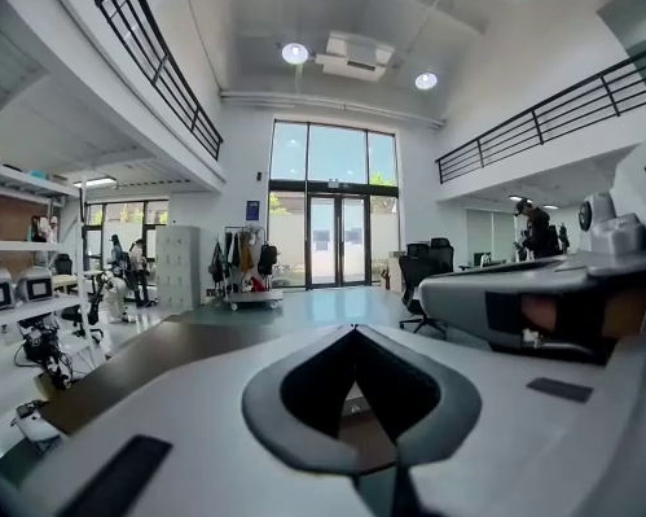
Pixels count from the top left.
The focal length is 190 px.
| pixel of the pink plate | Pink plate not found |
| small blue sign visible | Yes |
